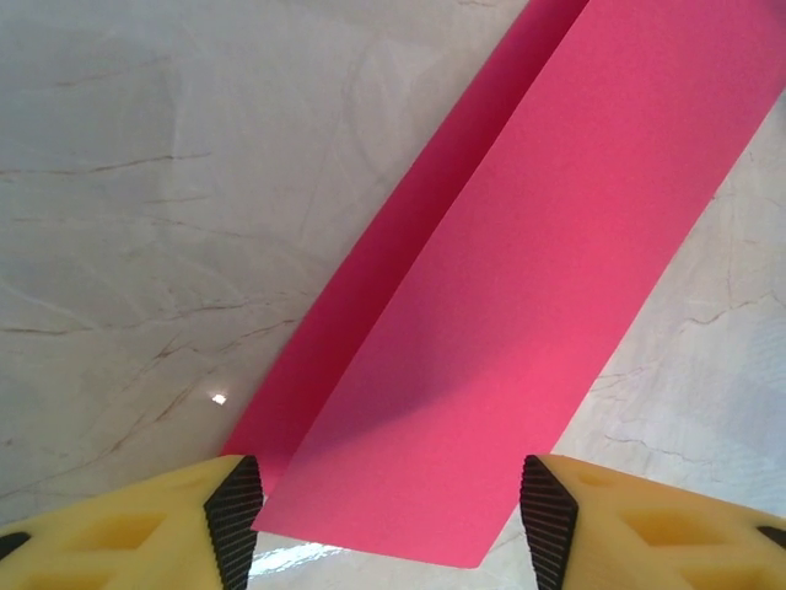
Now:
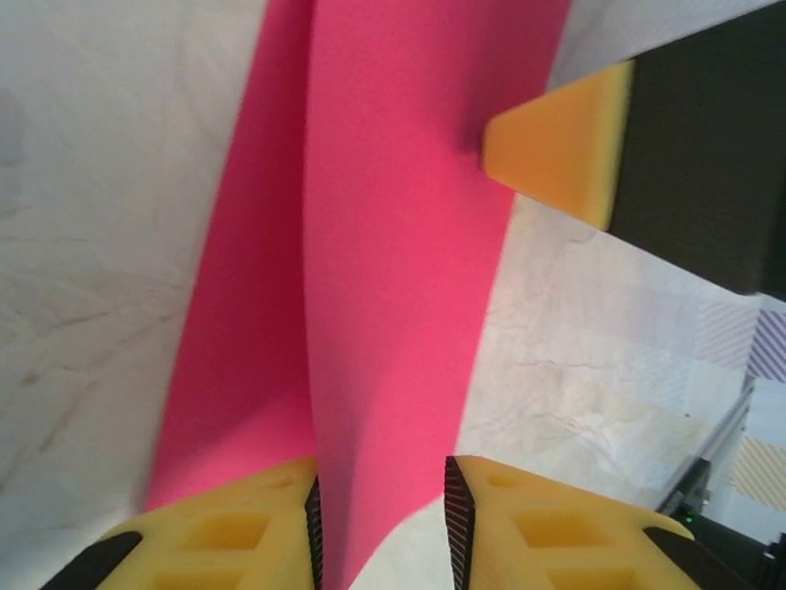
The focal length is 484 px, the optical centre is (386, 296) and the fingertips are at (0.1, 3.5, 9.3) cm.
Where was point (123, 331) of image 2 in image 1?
[249, 325]
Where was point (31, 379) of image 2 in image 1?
[165, 353]
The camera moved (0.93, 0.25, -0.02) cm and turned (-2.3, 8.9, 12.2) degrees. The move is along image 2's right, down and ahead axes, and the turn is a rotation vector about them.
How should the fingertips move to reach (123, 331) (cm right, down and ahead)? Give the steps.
Same point in image 1: (249, 325)
Lens distortion: small
With the camera's turn undone = (249, 325) rotated by (2.3, -8.9, -12.2) degrees = (172, 345)
Shift in x = 172 - 123 = 49 px
Pixels from centre = 172 - 386 = -214 px
Depth = (focal length * move right - pixels from centre * move ahead) / shift = (484 * 0.93 - (-214) * (-0.02)) / 49 = (450.12 - 4.28) / 49 = 445.84 / 49 = 9.1 cm
Right of the camera = (x - centre x) * depth / focal length = (123 - 386) * 9.1 / 484 = -4.9 cm
Down from the camera = (y - centre y) * depth / focal length = (331 - 296) * 9.1 / 484 = 0.7 cm
Offset = (right, down, depth) - fingertips = (-4.9, 0.7, 9.1) - (0.1, 3.5, 9.3) = (-5.0, -2.8, -0.2) cm
Between the fingers? no
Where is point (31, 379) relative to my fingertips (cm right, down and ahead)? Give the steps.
Same point in image 1: (165, 353)
Lens distortion: small
With the camera's turn undone = (165, 353) rotated by (2.3, -8.9, -12.2) degrees = (86, 395)
Shift in x = 86 - 31 = 55 px
Pixels from centre = 86 - 386 = -300 px
Depth = (focal length * move right - pixels from centre * move ahead) / shift = (484 * 0.93 - (-300) * (-0.02)) / 55 = (450.12 - 6) / 55 = 444.12 / 55 = 8.1 cm
Right of the camera = (x - centre x) * depth / focal length = (31 - 386) * 8.1 / 484 = -5.9 cm
Down from the camera = (y - centre y) * depth / focal length = (379 - 296) * 8.1 / 484 = 1.4 cm
Offset = (right, down, depth) - fingertips = (-5.9, 1.4, 8.1) - (0.1, 3.5, 9.3) = (-6.0, -2.1, -1.2) cm
Between the fingers? no
